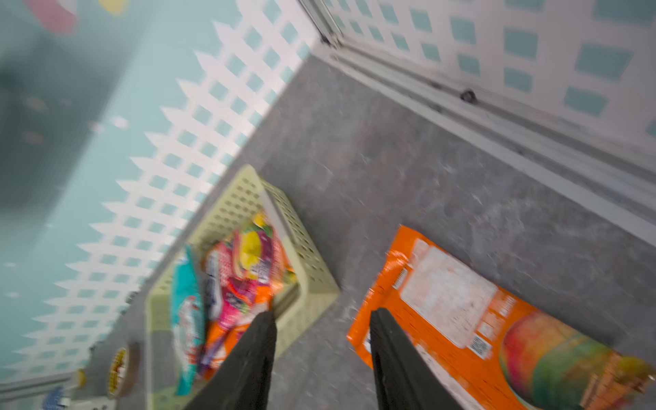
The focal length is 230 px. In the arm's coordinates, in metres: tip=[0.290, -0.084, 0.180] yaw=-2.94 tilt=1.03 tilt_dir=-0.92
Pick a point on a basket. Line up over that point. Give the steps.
Basket: at (301, 302)
Where the gripper would land: (419, 319)
Gap right in the picture ~ -0.100 m
Gap up in the picture ~ 0.012 m
Picture right, in the arm's axes = (cos(yaw), sin(yaw)) = (cos(-2.94), sin(-2.94)) = (-0.980, -0.200)
Picture up, in the arm's axes = (-sin(yaw), cos(yaw)) = (0.200, -0.980)
Move = gap right * picture right + gap up * picture up = -0.100 * (-0.980, -0.200) + 0.012 * (0.200, -0.980) = (0.100, 0.008) m
New position = tip + move = (0.290, -0.084) + (0.100, 0.008) = (0.390, -0.076) m
Length of the move = sqrt(0.100**2 + 0.008**2) = 0.100 m
Lined up before moving (within 0.02 m)? 0.100 >= 0.02, so no
